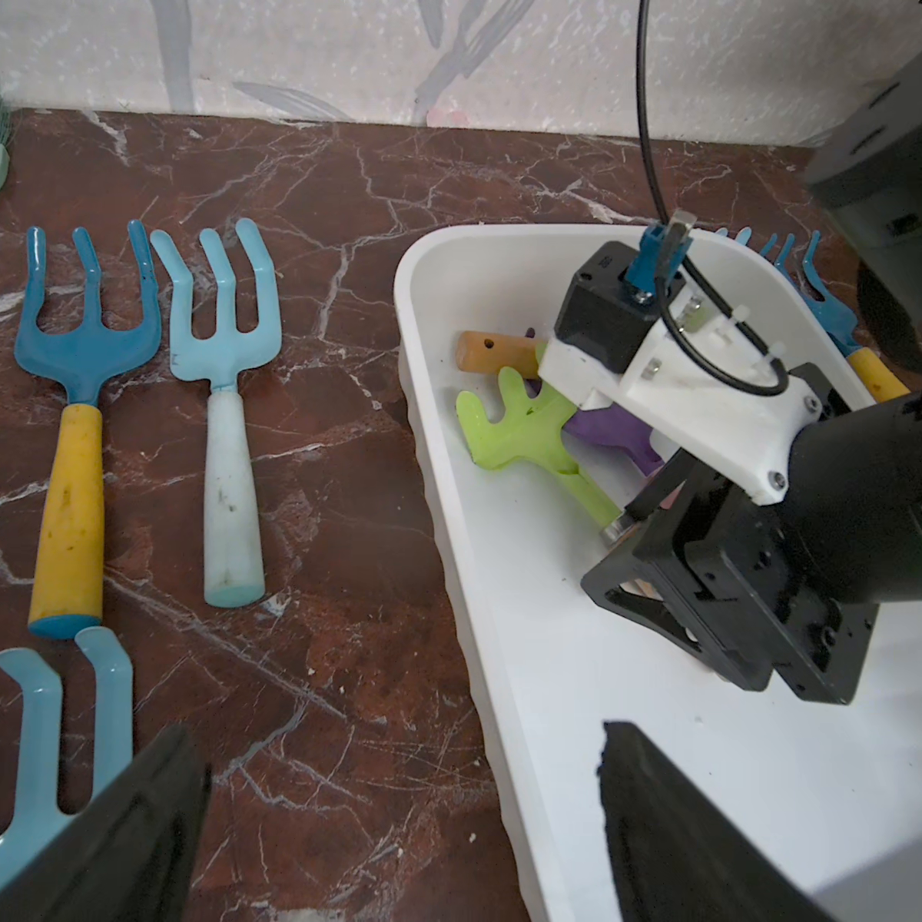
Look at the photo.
Input: If you cut out the pale blue hand rake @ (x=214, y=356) and the yellow handle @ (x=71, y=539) and pasted them in a row reversing their left-to-right order, which would be leftmost, the yellow handle or the pale blue hand rake?
Output: The pale blue hand rake
Input: If objects were handed over in order from the top of the image to the bottom, which of the yellow handle or the pale blue hand rake would be handed over first?
Output: The pale blue hand rake
Input: Suppose the pale blue hand rake stays put and the yellow handle gets nudged toward it. Seen from the camera, does the yellow handle slide right or left?
Output: Right
